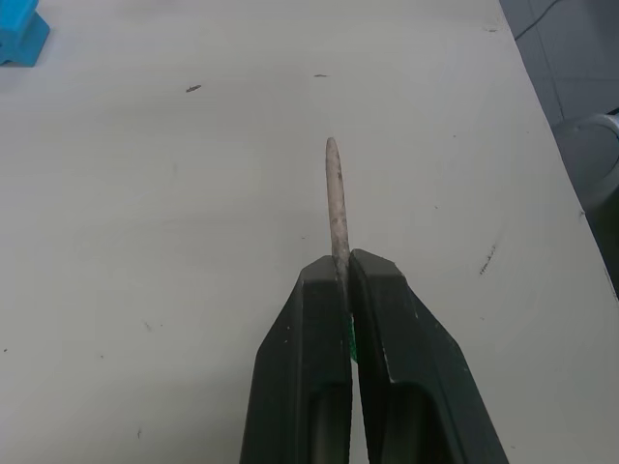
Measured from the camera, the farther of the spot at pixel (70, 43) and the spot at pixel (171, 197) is the spot at pixel (70, 43).
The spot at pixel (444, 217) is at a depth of 14cm.
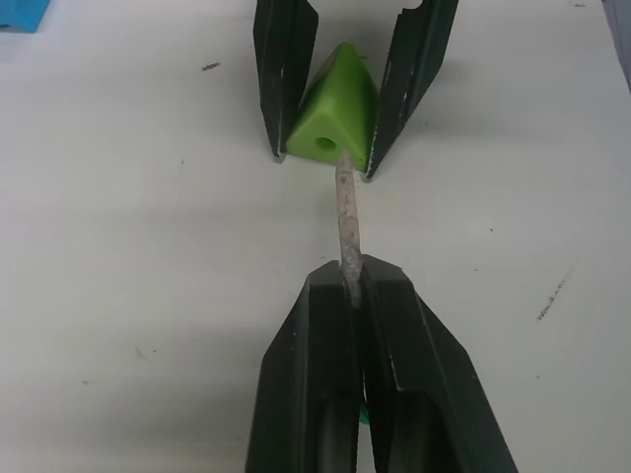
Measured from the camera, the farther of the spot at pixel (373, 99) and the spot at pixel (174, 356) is the spot at pixel (373, 99).
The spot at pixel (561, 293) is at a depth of 11cm.
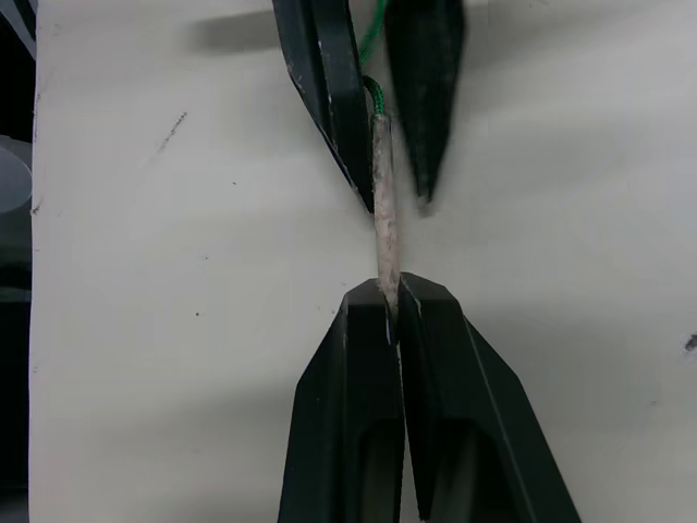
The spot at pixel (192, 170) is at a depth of 13cm.
